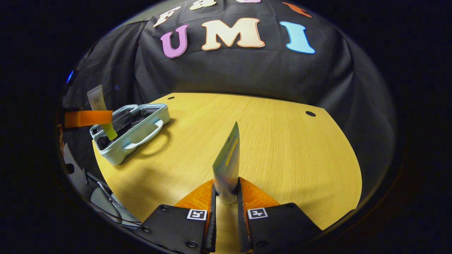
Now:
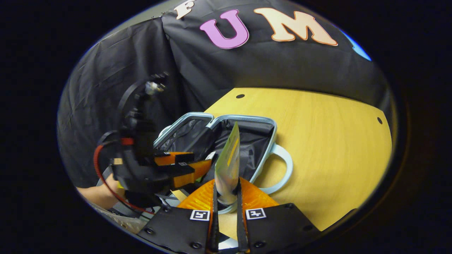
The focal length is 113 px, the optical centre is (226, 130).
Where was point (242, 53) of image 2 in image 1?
[180, 62]
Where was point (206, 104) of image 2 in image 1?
hidden
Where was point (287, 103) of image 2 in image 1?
[198, 102]
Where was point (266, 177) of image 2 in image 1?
[147, 146]
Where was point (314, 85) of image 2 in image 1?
[233, 88]
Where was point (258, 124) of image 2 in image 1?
[157, 110]
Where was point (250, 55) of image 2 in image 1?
[184, 63]
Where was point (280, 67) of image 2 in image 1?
[204, 73]
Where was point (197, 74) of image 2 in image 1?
[147, 78]
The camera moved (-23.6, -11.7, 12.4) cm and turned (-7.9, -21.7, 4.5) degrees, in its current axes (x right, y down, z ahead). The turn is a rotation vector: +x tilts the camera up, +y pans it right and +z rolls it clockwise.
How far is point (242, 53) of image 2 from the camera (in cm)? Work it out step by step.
In image 1: (180, 62)
Lens distortion: too large to triangulate
Estimated depth ≈ 49.8 cm
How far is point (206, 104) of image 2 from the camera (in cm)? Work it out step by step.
In image 1: hidden, so can't triangulate
Estimated depth ≈ 102.3 cm
